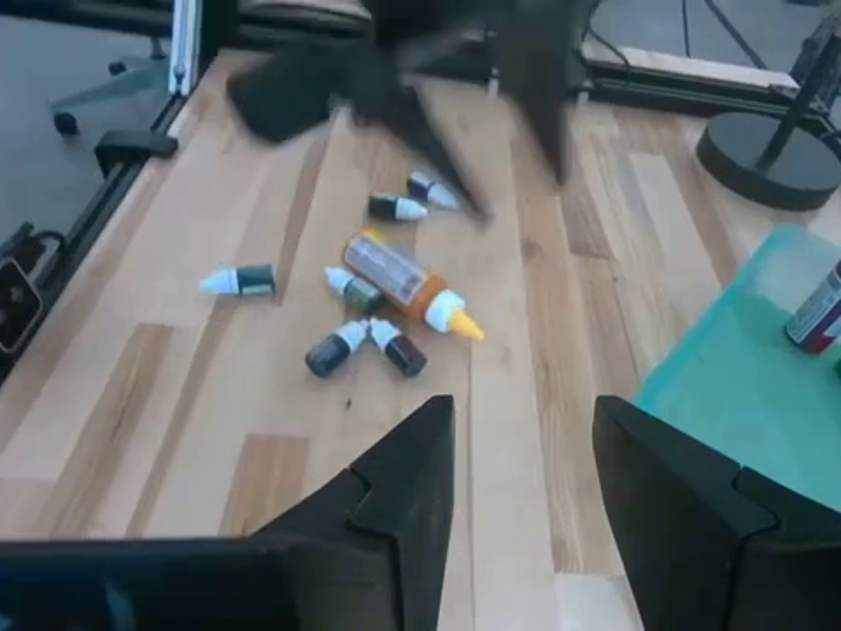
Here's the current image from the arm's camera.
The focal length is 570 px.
What's the depth to the orange bottle at [395, 277]? A rough figure will do. Say it as you would aloud.
Thirty-nine centimetres
Which way is the orange bottle at [395, 277], left or right of the gripper jaws?
Left
